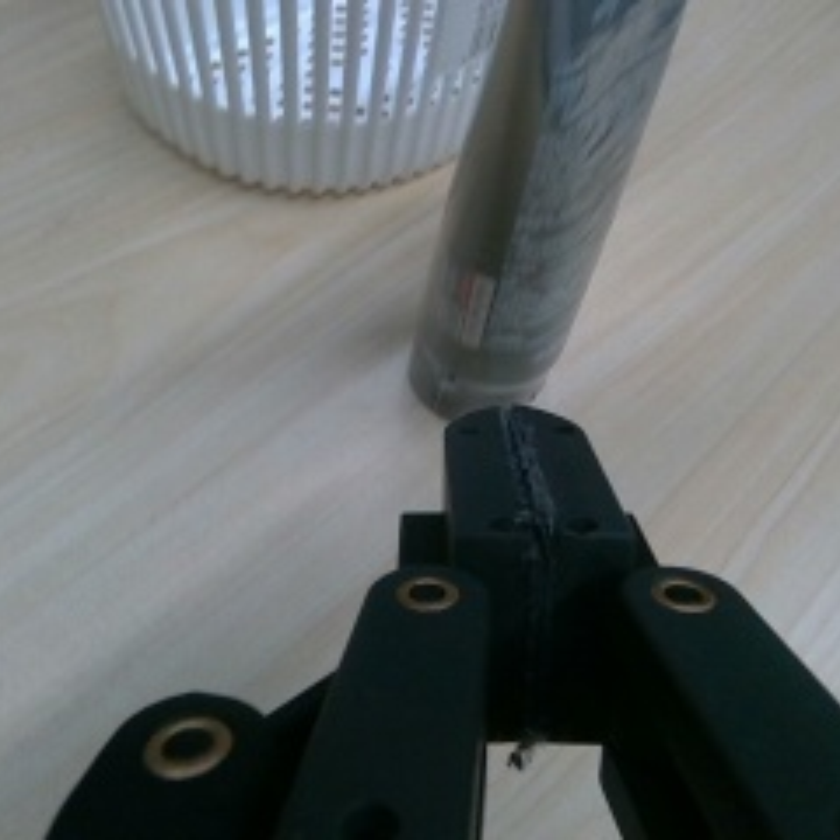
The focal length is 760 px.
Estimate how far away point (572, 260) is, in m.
0.16
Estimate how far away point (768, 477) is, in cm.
21.7
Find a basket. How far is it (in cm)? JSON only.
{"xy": [302, 89], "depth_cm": 20.3}
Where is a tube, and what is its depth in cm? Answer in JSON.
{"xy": [547, 194], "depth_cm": 14.7}
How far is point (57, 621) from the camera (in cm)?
17.0
